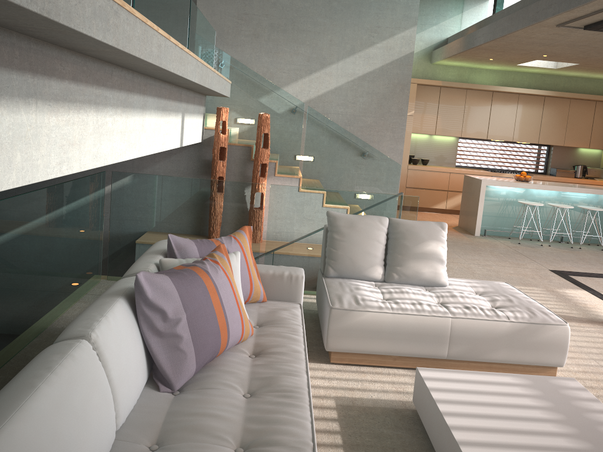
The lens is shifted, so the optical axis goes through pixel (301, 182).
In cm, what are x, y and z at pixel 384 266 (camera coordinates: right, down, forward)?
(65, 66, 409)

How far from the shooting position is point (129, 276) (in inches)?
99.4

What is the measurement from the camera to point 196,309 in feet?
7.47

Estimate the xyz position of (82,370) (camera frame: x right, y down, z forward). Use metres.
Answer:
(-0.68, 0.59, 1.62)

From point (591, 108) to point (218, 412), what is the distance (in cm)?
1063

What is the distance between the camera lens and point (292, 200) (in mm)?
4605

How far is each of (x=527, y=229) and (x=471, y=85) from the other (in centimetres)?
309

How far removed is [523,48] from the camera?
7915 millimetres

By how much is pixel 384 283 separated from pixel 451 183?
674 cm

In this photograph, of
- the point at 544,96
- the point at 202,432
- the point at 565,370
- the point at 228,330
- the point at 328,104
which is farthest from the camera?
the point at 544,96

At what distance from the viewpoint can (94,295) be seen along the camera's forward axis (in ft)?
13.9

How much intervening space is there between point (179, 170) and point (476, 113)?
6.37 metres

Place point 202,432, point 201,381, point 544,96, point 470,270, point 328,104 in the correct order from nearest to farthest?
point 202,432 → point 201,381 → point 470,270 → point 328,104 → point 544,96

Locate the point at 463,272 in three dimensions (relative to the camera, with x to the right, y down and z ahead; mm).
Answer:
(1857, 1033, 5978)

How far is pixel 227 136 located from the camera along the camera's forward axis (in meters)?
6.54

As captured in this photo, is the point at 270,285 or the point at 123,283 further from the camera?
the point at 270,285

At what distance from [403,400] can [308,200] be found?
201 centimetres

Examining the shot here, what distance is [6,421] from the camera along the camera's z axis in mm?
1257

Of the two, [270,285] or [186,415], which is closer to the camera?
[186,415]

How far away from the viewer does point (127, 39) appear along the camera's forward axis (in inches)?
88.0

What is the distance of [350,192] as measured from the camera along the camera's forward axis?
15.1ft

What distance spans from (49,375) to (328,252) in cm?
264

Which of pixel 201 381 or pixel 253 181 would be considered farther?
pixel 253 181
